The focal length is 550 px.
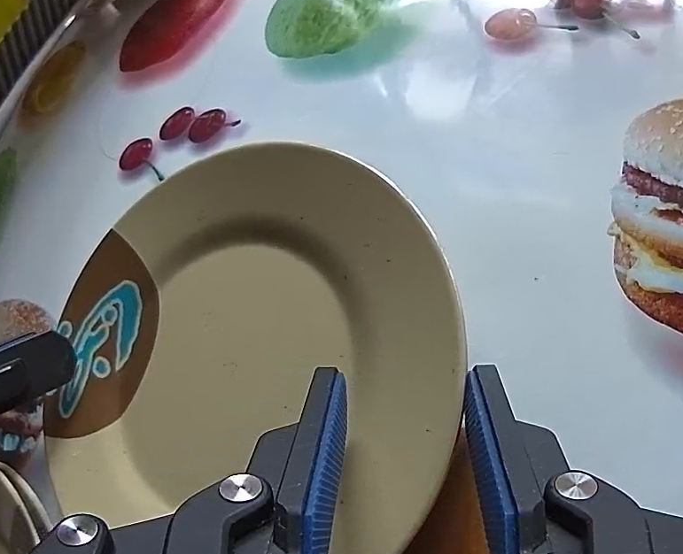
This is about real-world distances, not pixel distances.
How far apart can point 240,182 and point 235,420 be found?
75 millimetres

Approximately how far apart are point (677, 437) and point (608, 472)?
19mm

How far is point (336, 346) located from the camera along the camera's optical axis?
5.70 inches

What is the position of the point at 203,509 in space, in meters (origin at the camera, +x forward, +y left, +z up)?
(0.073, 0.021, -0.034)

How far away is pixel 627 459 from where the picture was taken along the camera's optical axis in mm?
110

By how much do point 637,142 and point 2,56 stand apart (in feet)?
1.53

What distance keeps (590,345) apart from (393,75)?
120 mm

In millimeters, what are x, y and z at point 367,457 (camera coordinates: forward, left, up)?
(124, -5, -43)

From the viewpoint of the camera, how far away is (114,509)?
0.495ft

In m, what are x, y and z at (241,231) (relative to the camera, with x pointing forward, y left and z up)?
(0.173, 0.032, 0.014)

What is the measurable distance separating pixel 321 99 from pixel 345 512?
14.7 centimetres

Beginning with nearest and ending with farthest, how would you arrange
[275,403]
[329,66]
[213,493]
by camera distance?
[213,493] → [275,403] → [329,66]

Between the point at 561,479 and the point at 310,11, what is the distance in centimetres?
22.3

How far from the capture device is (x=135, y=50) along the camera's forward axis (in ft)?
0.95

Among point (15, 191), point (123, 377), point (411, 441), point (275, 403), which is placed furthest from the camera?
point (15, 191)

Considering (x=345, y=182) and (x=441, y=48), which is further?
(x=441, y=48)

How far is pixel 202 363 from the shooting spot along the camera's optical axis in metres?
0.16

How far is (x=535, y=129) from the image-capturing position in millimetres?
156

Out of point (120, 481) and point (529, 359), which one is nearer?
point (529, 359)

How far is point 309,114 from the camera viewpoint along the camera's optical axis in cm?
20.0

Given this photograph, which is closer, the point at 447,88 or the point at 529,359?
the point at 529,359

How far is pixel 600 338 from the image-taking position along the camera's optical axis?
0.408 ft

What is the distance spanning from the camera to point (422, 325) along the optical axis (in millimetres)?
127
